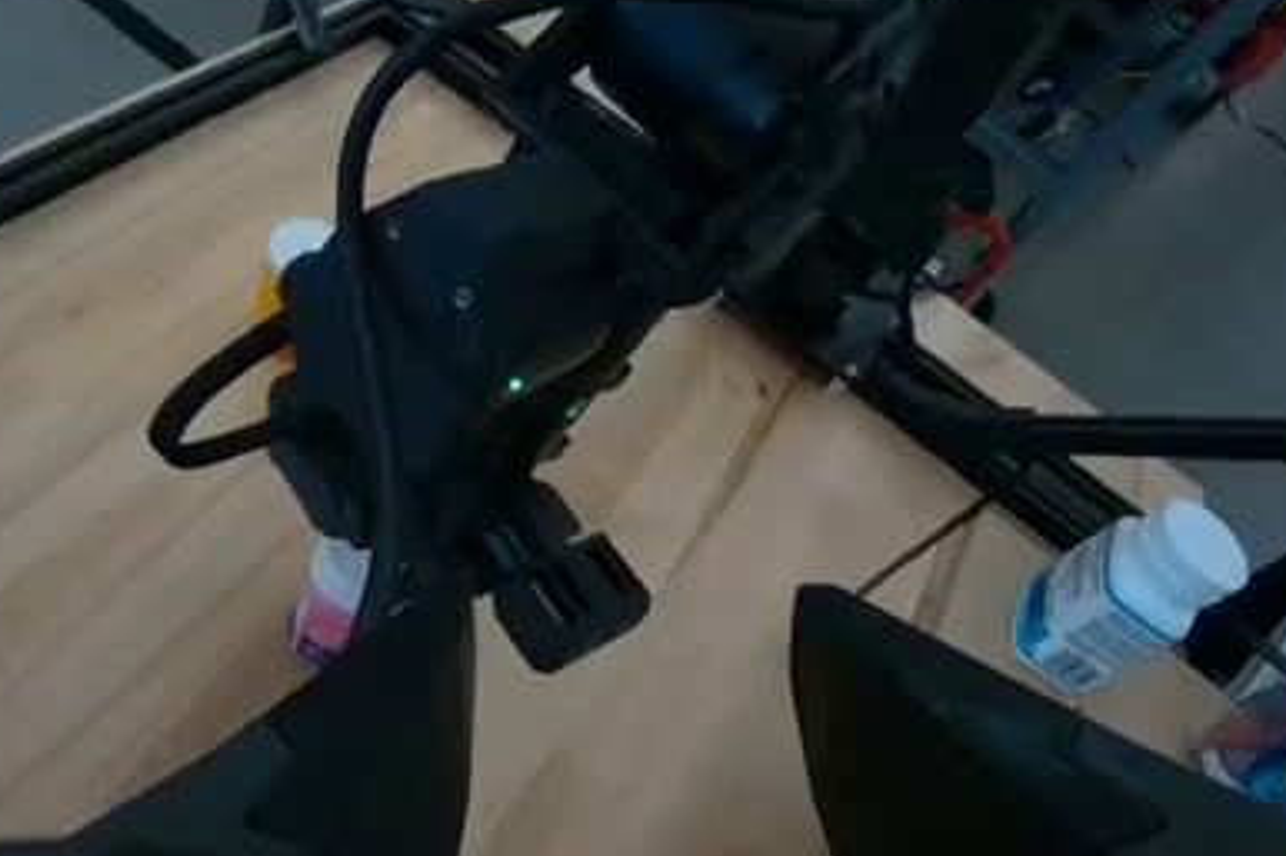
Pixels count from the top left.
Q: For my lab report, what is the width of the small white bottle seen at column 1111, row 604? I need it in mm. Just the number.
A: 50
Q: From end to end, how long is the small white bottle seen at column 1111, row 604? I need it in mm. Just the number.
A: 95
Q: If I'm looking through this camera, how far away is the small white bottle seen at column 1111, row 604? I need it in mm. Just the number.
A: 427
